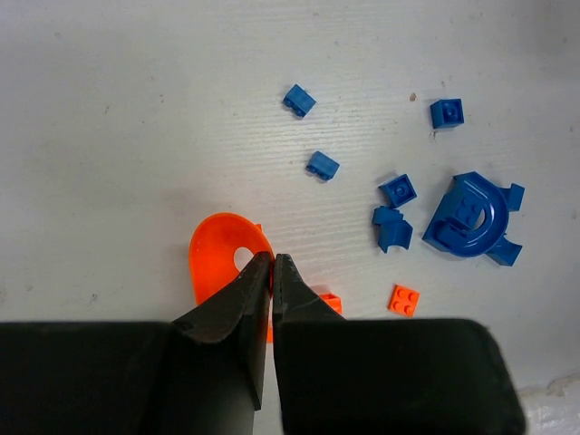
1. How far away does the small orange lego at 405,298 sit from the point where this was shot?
The camera is 0.216 m from the small orange lego at 405,298.
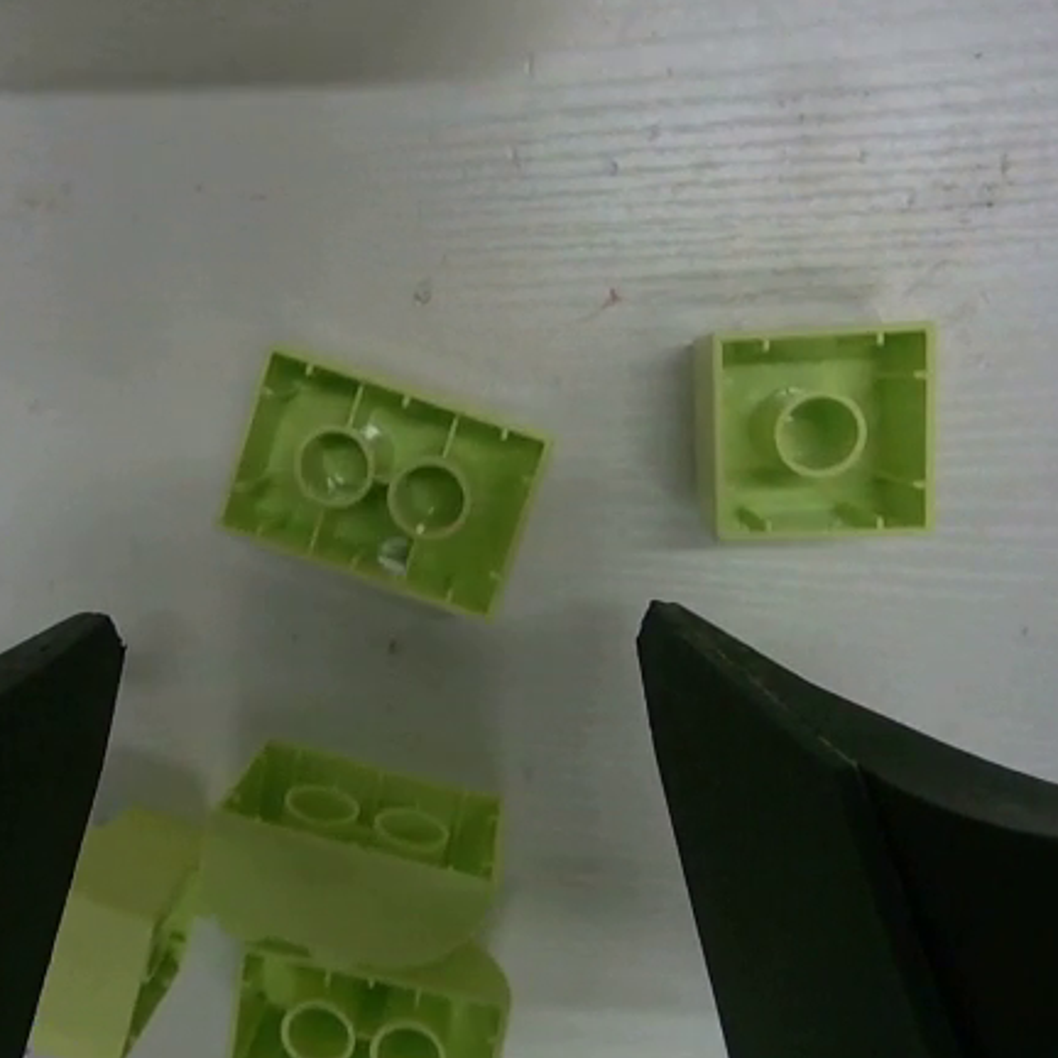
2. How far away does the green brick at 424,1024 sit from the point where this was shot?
The camera is 0.165 m from the green brick at 424,1024.
